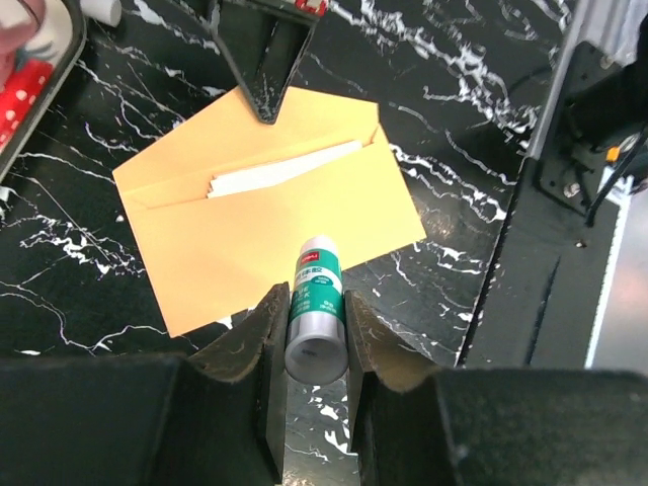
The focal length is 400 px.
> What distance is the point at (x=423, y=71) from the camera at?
Approx. 37.7 centimeters
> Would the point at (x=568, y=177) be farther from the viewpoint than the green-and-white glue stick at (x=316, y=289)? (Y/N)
Y
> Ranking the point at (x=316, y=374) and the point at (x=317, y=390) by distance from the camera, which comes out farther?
The point at (x=317, y=390)
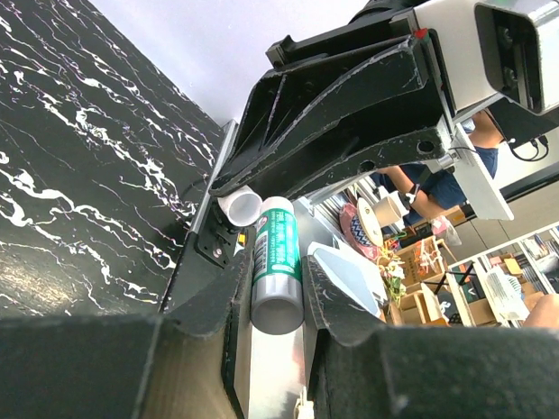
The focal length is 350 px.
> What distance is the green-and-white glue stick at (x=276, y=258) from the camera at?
Approx. 13.4 centimeters
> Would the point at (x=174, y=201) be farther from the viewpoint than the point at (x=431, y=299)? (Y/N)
N
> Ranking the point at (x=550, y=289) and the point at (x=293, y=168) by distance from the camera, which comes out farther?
The point at (x=550, y=289)
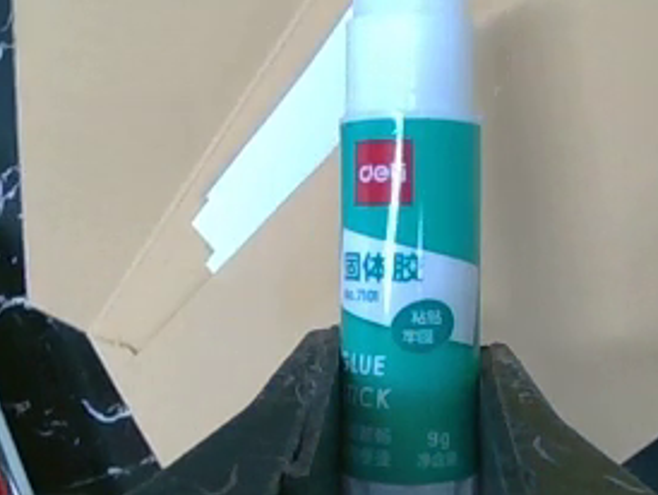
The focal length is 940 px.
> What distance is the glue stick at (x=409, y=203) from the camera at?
Approx. 12.0 centimeters
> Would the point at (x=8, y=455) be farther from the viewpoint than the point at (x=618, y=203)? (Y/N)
Y
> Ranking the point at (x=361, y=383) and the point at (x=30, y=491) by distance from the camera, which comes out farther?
The point at (x=30, y=491)
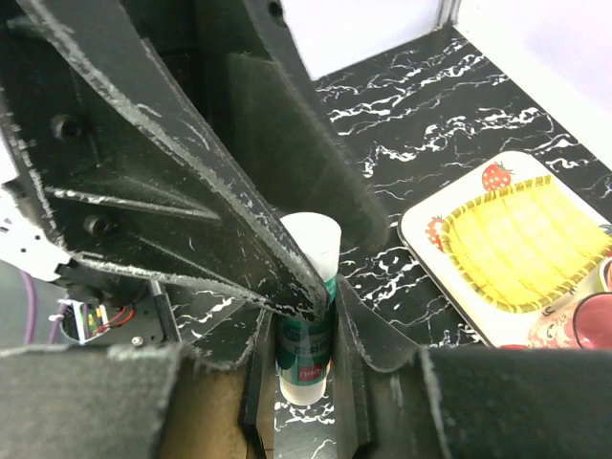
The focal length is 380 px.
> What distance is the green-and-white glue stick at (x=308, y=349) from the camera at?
Approx. 11.7 centimeters
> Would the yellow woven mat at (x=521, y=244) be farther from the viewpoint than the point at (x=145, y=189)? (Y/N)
Y
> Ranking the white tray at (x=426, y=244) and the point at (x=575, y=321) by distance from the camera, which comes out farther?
The white tray at (x=426, y=244)
